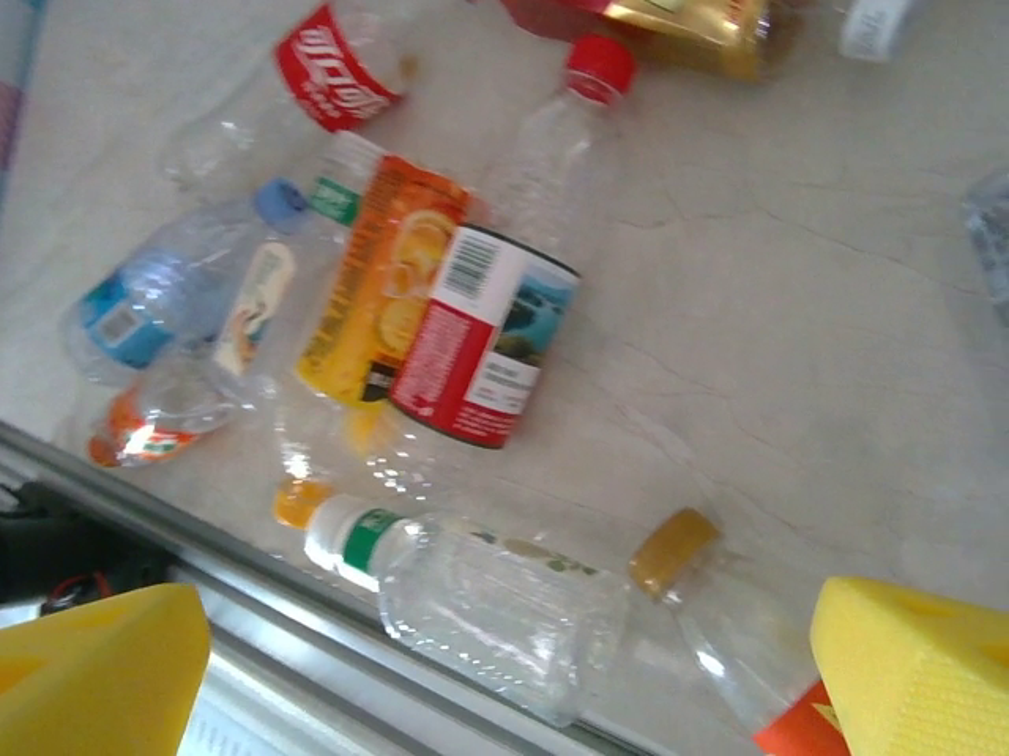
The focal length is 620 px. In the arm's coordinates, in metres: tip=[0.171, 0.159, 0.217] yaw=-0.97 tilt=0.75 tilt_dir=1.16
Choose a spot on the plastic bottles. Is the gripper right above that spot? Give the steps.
Plastic bottles: at (481, 339)
Where the gripper would land: (700, 527)
Gap right in the image ~ -0.083 m
Gap up in the image ~ 0.080 m
Image right, in the arm's axes = (cos(yaw), sin(yaw)) = (cos(-0.97), sin(-0.97)) = (0.565, -0.825)
Image up, in the arm's axes = (-sin(yaw), cos(yaw)) = (0.825, 0.565)
Move = gap right * image right + gap up * image up = -0.083 * (0.565, -0.825) + 0.080 * (0.825, 0.565) = (0.019, 0.114) m
New position = tip + move = (0.171, 0.159) + (0.019, 0.114) = (0.190, 0.273) m
Length of the move = sqrt(0.019**2 + 0.114**2) = 0.116 m
Lined up (within 0.02 m)? 0.116 >= 0.02, so no
